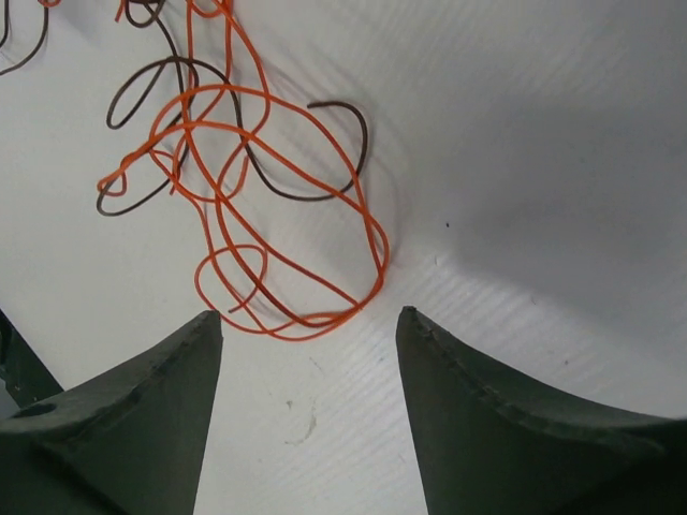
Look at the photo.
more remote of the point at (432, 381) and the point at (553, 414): the point at (432, 381)
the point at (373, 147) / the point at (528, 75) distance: 2.2 in
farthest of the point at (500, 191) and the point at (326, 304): the point at (326, 304)
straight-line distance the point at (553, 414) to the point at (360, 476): 7.6 in
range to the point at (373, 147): 6.7 in
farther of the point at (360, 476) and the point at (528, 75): the point at (360, 476)
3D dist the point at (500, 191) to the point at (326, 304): 3.5 in
